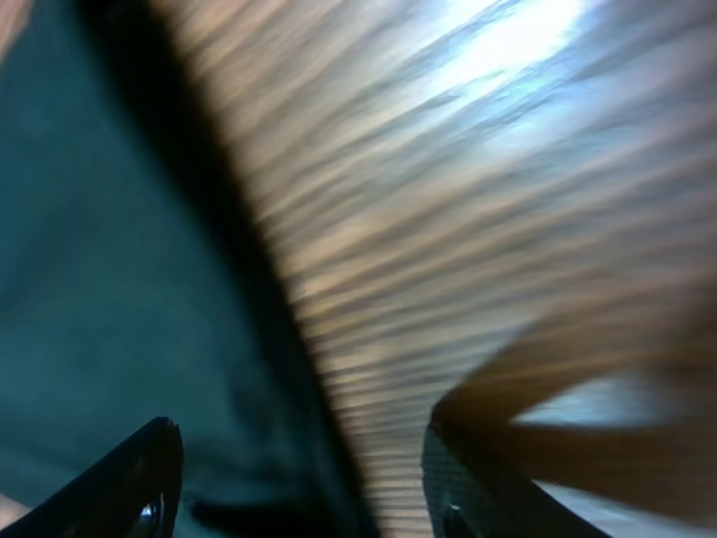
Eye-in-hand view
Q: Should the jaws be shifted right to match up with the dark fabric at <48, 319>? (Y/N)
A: N
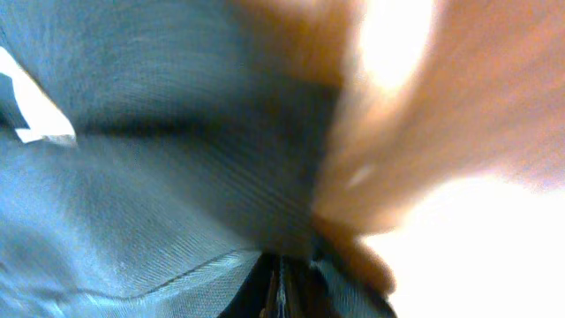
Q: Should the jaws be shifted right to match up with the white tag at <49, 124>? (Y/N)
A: N
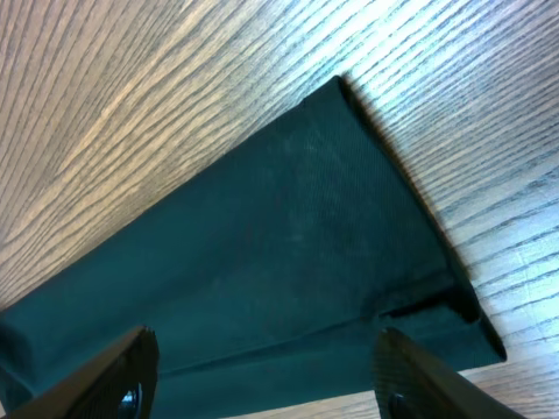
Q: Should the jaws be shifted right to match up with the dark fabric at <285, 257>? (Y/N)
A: Y
